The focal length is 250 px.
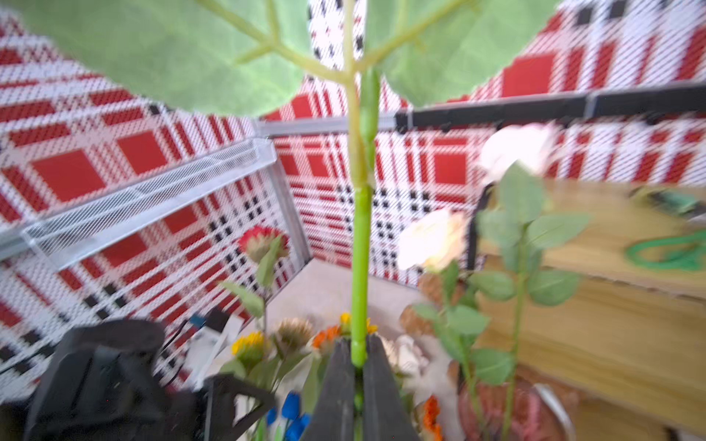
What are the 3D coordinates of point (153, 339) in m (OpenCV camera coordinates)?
(-0.196, 0.111, 0.239)

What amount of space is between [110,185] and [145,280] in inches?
8.06

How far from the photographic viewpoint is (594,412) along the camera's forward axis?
0.409 meters

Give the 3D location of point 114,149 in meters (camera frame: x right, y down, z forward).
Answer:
(-0.459, -0.119, 0.469)

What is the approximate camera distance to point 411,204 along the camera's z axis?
621 millimetres

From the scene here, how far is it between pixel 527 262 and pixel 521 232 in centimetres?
3.4

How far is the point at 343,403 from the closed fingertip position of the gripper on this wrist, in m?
0.032

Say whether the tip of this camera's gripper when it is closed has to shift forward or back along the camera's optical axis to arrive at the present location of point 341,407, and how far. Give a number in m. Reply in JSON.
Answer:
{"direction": "back", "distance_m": 0.033}

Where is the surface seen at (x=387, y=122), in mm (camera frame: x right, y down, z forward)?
(66, -179, 500)

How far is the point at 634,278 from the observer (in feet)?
0.742

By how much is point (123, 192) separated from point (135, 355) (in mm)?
393

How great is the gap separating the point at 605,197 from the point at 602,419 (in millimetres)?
347

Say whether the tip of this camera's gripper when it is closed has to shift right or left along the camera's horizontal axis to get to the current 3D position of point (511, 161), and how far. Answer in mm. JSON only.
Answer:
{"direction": "right", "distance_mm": 161}

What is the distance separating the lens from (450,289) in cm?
26.5

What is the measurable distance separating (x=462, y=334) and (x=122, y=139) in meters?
0.661

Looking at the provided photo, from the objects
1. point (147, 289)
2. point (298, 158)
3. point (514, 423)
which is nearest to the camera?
point (514, 423)

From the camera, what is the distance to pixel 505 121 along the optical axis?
0.392 meters

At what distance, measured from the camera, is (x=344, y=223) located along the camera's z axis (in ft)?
2.553

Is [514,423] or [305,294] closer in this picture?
[514,423]

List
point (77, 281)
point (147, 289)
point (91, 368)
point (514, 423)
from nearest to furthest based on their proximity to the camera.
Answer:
point (91, 368) < point (514, 423) < point (77, 281) < point (147, 289)

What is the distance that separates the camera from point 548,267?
262mm

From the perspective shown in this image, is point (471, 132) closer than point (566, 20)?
No

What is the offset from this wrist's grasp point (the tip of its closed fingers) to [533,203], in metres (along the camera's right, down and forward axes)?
(0.178, -0.063, 0.152)

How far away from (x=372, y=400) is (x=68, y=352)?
0.905 feet

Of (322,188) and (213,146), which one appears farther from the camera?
(322,188)

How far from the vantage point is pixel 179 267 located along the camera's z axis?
1.982 ft

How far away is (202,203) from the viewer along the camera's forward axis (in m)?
0.628
